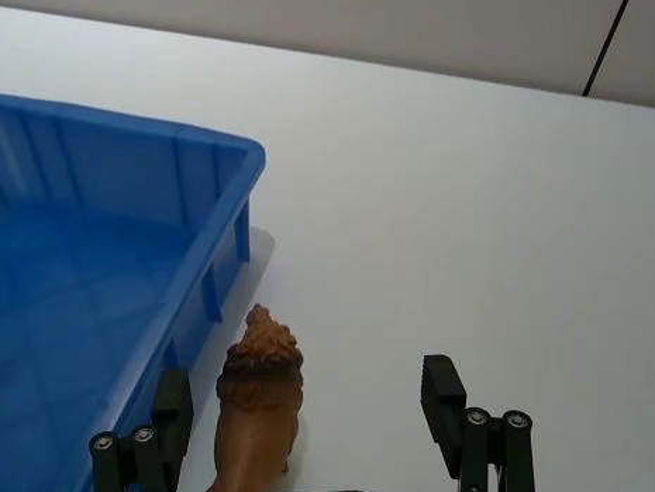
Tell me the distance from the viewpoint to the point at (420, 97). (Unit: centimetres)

It's roughly 48.4 centimetres from the lens.

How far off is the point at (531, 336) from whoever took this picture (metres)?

About 0.310 metres.

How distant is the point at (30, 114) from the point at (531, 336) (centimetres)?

About 30.9 centimetres.

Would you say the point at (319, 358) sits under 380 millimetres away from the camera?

Yes.

